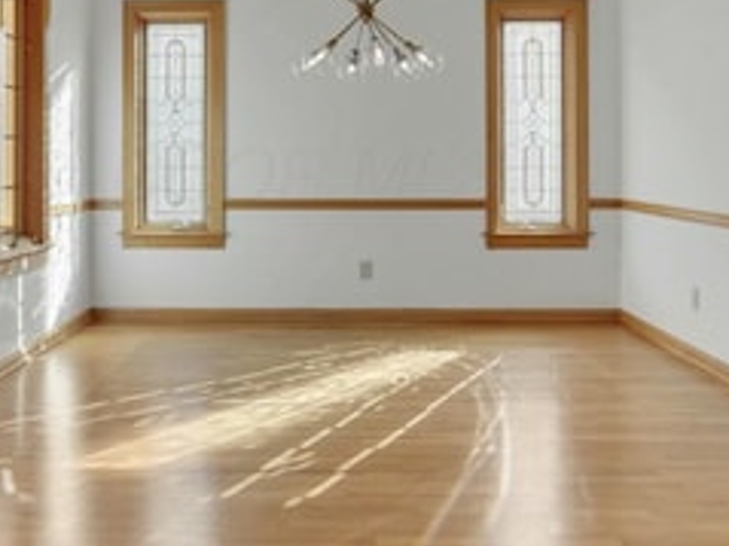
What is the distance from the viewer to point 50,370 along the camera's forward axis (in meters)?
5.41

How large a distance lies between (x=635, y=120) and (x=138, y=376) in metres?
3.65

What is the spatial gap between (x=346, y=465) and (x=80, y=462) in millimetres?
986

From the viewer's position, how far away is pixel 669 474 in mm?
3818

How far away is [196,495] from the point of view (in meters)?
3.47

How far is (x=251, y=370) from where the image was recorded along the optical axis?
18.2ft

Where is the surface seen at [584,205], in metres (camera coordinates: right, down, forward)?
(1.50, -0.48, 7.11)

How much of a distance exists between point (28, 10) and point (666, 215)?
3.98 m

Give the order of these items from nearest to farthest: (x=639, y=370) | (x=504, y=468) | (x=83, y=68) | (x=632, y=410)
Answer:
(x=504, y=468), (x=632, y=410), (x=639, y=370), (x=83, y=68)

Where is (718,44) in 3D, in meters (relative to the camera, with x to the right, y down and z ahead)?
(1.83, -1.20, 5.31)

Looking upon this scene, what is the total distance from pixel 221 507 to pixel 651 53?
435 cm

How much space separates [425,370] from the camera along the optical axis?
5.60m

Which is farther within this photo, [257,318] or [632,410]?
[257,318]

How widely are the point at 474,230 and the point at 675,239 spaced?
1.47 m

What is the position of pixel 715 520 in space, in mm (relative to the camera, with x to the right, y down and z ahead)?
(1090, 760, 3354)

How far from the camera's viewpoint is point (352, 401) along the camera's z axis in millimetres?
4870

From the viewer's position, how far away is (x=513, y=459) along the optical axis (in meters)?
3.95

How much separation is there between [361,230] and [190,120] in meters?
1.43

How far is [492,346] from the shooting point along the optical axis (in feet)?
20.8

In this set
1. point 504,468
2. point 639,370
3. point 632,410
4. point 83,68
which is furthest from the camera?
point 83,68

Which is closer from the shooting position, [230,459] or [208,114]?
[230,459]

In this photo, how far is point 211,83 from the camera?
6941 mm

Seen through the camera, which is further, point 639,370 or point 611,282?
point 611,282
